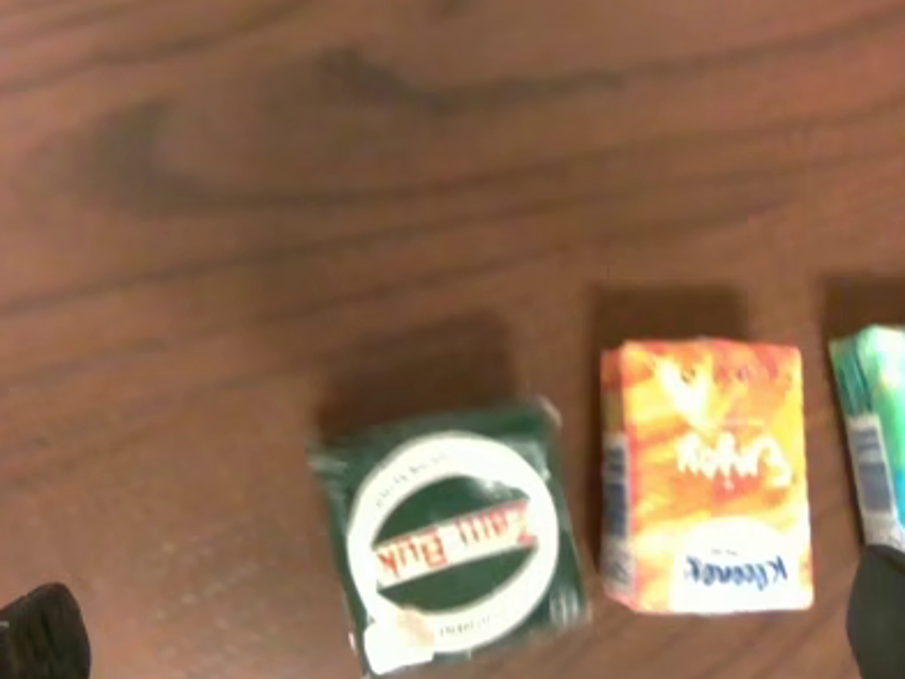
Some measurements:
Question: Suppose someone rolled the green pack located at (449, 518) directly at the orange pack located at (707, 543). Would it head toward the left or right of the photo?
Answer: right

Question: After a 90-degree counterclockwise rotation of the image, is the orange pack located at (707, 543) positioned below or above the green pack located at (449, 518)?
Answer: above

